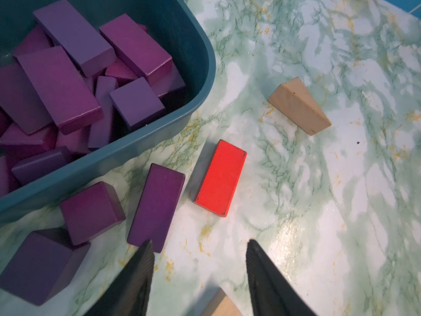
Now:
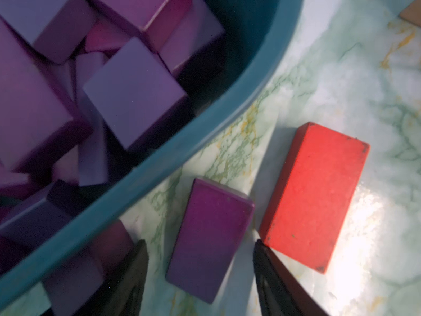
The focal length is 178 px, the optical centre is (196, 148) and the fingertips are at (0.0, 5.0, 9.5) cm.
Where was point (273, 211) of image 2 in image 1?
[201, 184]
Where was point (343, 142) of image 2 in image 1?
[235, 150]
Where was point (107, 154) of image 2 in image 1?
[111, 131]
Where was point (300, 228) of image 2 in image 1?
[214, 192]
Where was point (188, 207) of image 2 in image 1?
[147, 178]
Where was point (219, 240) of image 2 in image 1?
[168, 196]
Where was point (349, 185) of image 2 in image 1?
[238, 171]
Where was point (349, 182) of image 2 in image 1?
[238, 170]
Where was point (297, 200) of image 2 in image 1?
[213, 177]
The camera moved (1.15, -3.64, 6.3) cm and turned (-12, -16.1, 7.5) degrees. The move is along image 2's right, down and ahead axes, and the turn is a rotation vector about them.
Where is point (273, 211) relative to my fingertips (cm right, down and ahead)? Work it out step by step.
Match in image 1: (201, 184)
Lens distortion: small
With the camera's turn undone = (201, 184) rotated by (12, 16.1, -7.5) degrees = (255, 143)
Parallax in y = 143 - 211 = -68 px
Pixels from centre = 143 - 148 = -5 px
Depth = (focal length × move down - pixels from centre × move ahead) / parallax = (178 × (-3.64) - (-5) × 6.3) / (-68) = (-647.92 - (-31.5)) / (-68) = -616.42 / (-68) = 9.1 cm
Right of the camera ≈ 3.9 cm
Down from the camera ≈ 3.0 cm
From the fingertips = (right, down, depth) - fingertips = (3.9, 3.0, 9.1) - (0.0, 5.0, 9.5) = (3.9, -2.0, -0.4) cm
Between the fingers? no
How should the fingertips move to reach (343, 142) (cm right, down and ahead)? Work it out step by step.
Match in image 1: (235, 150)
Lens distortion: small
With the camera's turn undone = (235, 150) rotated by (12, 16.1, -7.5) degrees = (292, 101)
Parallax in x = 292 - 343 = -51 px
Pixels from centre = 292 - 196 = 96 px
Depth = (focal length × move right - pixels from centre × move ahead) / parallax = (178 × 1.15 - 96 × 6.3) / (-51) = (204.7 - 604.8) / (-51) = -400.1 / (-51) = 7.8 cm
Right of the camera = (x - centre x) × depth / focal length = (343 - 196) × 7.8 / 178 = 6.4 cm
Down from the camera = (y - centre y) × depth / focal length = (142 - 148) × 7.8 / 178 = -0.3 cm
From the fingertips = (right, down, depth) - fingertips = (6.4, -0.3, 7.8) - (0.0, 5.0, 9.5) = (6.4, -5.3, -1.7) cm
Between the fingers? no
